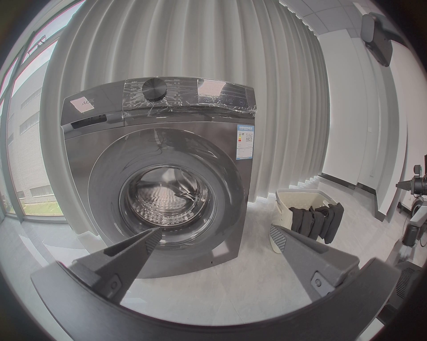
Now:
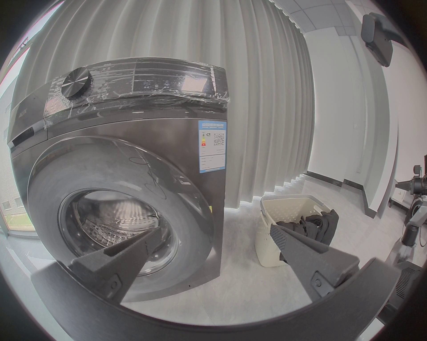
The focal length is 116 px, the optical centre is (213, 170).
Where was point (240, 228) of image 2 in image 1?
[255, 220]
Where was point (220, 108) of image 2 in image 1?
[250, 116]
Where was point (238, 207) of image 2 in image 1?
[255, 201]
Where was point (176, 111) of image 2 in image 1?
[224, 117]
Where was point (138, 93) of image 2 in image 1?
[202, 104]
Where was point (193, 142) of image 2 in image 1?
[233, 139]
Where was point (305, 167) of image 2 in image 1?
[319, 168]
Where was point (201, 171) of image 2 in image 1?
[237, 158]
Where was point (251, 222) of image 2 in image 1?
[266, 215]
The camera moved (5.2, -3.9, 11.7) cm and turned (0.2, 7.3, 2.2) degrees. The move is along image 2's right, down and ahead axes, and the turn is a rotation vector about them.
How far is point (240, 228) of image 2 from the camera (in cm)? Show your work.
Match in image 1: (255, 220)
Lens distortion: too large to triangulate
Depth by eye ≈ 81.9 cm
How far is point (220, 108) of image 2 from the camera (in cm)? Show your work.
Match in image 1: (250, 116)
Lens distortion: too large to triangulate
Depth by eye ≈ 22.7 cm
